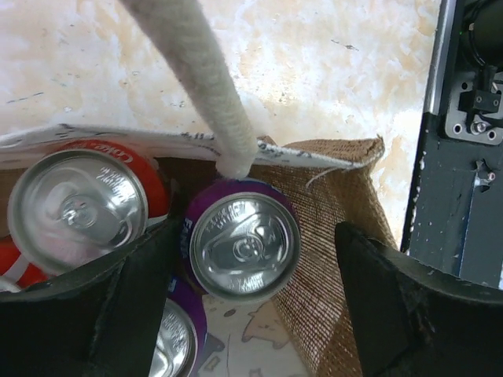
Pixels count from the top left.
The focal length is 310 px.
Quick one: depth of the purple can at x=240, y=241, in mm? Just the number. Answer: 129
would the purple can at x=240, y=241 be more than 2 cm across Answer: yes
